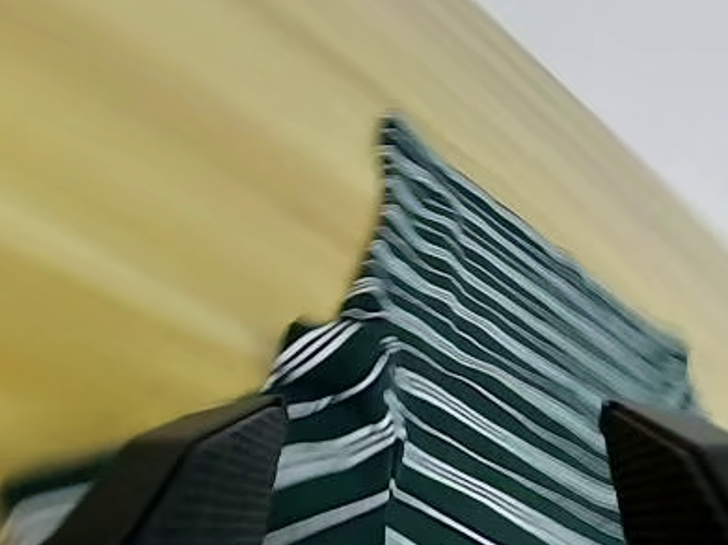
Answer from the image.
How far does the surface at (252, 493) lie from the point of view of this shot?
~8.5 centimetres

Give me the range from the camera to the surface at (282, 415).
~9.9 centimetres

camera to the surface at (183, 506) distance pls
~6.5 centimetres

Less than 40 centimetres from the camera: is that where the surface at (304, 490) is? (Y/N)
Y

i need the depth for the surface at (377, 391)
~19.7 centimetres

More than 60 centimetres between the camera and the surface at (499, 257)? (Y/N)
N

